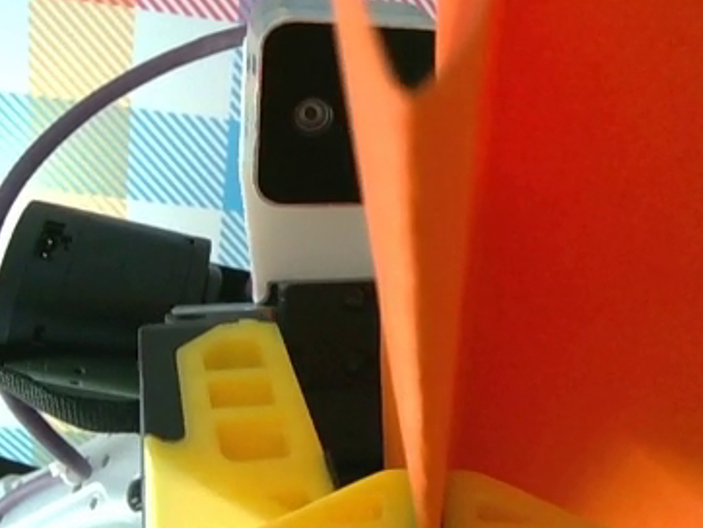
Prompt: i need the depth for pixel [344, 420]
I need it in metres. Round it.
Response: 0.18 metres

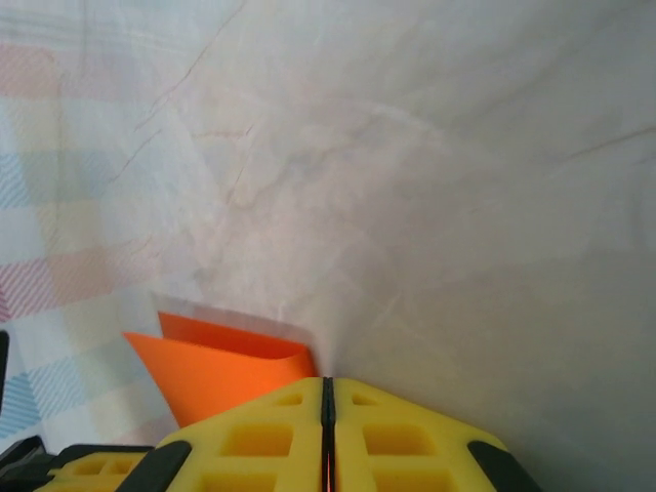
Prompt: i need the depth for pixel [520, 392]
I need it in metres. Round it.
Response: 0.06 metres

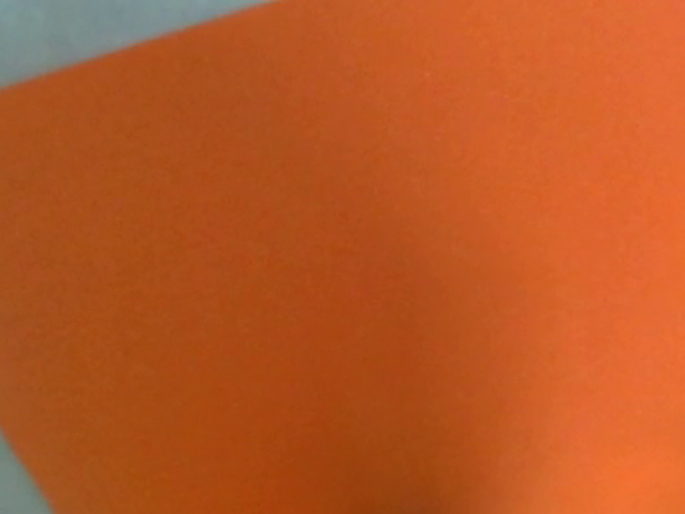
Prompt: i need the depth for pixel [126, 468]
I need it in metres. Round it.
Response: 0.08 metres

